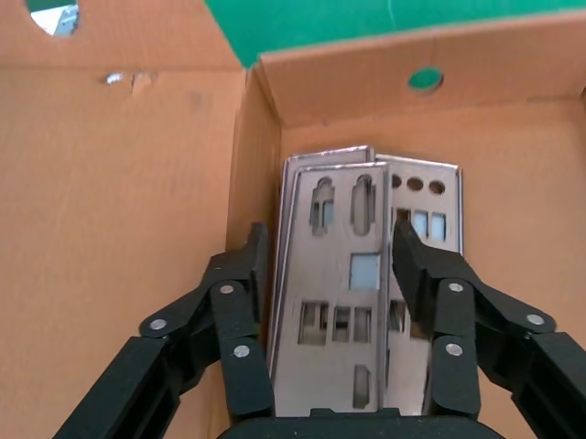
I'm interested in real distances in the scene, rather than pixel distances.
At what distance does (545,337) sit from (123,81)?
20.8 cm

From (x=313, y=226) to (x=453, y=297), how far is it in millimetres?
91

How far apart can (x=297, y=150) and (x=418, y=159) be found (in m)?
0.070

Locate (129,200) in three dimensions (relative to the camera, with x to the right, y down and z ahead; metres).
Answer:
(-0.072, -0.008, 0.177)

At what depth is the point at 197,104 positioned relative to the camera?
0.194m

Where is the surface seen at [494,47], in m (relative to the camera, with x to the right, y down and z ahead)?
(0.100, -0.086, 0.195)

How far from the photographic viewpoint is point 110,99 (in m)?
0.200

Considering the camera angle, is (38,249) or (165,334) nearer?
(165,334)

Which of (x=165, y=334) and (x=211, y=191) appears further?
(x=211, y=191)

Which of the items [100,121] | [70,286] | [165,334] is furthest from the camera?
[100,121]

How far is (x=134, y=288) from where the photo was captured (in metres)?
0.161

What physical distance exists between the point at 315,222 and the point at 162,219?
69 millimetres

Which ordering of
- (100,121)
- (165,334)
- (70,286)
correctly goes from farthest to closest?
(100,121)
(70,286)
(165,334)

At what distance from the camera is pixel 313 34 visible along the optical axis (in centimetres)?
28.7

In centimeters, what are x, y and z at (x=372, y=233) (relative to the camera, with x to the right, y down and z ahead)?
(3.6, 0.7, 18.3)

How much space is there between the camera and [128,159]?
0.185m

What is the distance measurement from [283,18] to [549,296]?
10.10 inches

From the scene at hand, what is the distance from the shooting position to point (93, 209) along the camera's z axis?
17.7cm

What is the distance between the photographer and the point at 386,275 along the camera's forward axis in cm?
17.5

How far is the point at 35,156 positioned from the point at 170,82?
0.238 feet

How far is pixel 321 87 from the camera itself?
0.711ft

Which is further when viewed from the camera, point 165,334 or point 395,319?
point 395,319

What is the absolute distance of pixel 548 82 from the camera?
21.1 cm
